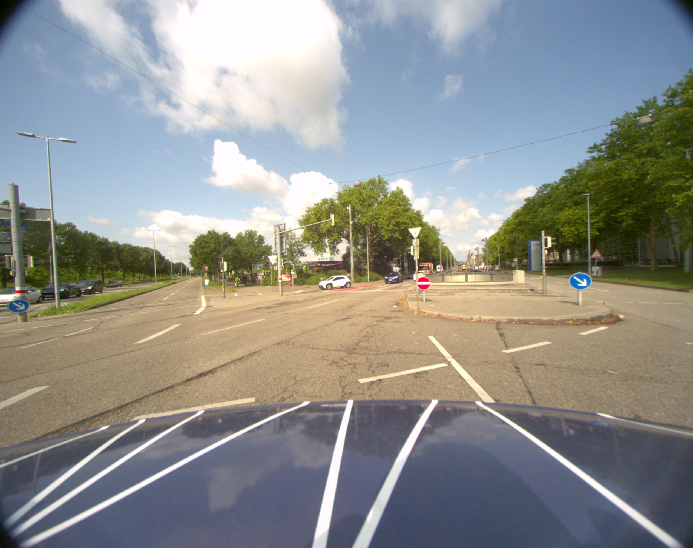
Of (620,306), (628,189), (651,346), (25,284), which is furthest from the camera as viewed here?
(25,284)

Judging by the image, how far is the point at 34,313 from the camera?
16090mm

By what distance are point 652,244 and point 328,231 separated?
62.6m

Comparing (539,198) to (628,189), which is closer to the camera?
(628,189)

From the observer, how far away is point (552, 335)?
628 cm

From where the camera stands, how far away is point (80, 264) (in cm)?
4859

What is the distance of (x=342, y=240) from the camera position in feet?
142

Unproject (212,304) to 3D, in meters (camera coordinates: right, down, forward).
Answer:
(-9.62, 2.17, 18.16)

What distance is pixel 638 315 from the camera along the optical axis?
911 cm

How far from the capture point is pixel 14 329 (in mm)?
10815

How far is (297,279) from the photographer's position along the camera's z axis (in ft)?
122

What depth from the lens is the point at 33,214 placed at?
1209cm

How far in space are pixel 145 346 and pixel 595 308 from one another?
15.7 meters

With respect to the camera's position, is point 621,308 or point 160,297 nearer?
point 621,308

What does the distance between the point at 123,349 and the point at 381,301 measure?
440 inches

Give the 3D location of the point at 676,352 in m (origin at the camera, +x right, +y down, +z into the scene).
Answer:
(7.25, 1.72, 5.33)

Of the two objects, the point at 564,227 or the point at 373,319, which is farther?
the point at 564,227

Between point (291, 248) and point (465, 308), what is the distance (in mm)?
27356

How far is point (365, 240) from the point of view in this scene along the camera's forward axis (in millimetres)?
43754

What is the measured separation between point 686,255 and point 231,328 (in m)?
67.6

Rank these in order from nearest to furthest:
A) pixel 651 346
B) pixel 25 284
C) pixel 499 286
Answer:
1. pixel 651 346
2. pixel 499 286
3. pixel 25 284

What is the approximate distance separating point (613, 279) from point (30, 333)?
3829 centimetres

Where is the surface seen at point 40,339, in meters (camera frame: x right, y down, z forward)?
(-10.45, 2.25, 8.71)
